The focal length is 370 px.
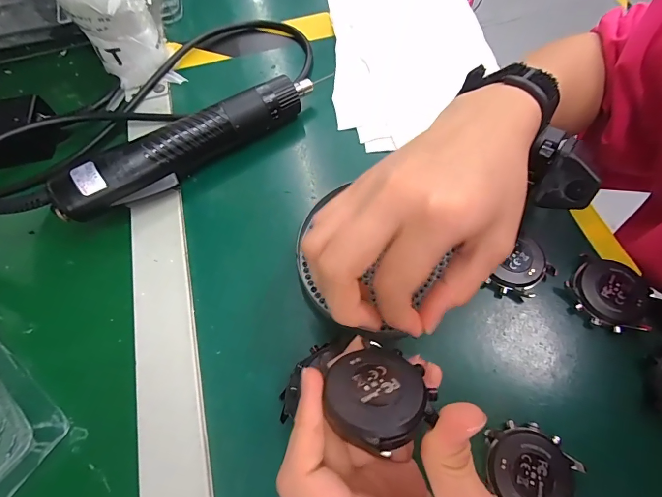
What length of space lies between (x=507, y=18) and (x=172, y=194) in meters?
1.68

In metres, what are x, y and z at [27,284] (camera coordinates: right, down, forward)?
(-0.229, 0.027, 0.277)

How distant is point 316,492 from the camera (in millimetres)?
138

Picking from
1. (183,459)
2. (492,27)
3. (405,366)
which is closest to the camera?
(405,366)

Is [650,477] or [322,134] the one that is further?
[322,134]

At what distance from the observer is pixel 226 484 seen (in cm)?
20.8

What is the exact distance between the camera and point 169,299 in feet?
0.84

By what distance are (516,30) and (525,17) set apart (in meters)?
0.05

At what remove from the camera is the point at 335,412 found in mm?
147

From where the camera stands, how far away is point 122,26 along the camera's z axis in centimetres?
30.9

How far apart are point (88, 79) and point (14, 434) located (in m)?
0.33

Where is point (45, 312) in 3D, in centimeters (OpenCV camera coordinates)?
(-20.8, 4.6, 26.6)

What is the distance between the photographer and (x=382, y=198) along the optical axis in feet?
0.52

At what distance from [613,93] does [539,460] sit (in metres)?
0.25

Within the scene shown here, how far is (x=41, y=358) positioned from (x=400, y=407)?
25.0 cm

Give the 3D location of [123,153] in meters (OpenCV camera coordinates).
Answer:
(-0.149, -0.068, 0.261)

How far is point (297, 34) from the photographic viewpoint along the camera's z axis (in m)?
0.37

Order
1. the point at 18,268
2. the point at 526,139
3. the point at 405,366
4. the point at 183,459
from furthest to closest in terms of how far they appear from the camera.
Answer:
the point at 18,268 → the point at 183,459 → the point at 526,139 → the point at 405,366

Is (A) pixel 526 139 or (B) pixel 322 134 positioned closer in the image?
(A) pixel 526 139

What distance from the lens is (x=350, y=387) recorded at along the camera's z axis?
15.4 centimetres

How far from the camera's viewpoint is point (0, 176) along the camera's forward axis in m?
0.32

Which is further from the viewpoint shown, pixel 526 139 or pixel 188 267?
pixel 188 267

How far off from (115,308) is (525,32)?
5.920ft
